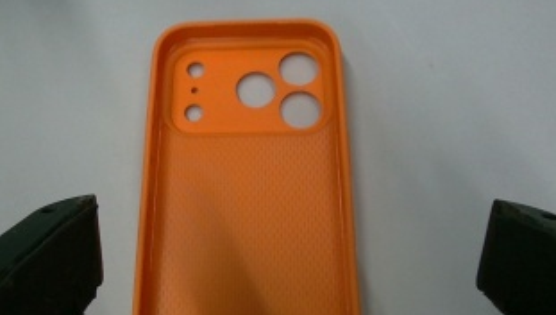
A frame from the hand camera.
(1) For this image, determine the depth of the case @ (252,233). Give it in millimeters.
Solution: The case @ (252,233) sits about 144mm away.
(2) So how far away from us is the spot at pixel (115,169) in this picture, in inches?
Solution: Depth: 6.0in.
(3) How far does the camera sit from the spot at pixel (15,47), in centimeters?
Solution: That's 17.3cm.
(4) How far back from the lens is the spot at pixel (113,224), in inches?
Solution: It's roughly 5.7in from the lens.
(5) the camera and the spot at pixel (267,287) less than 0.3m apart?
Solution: Yes
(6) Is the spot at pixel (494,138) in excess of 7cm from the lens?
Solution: Yes
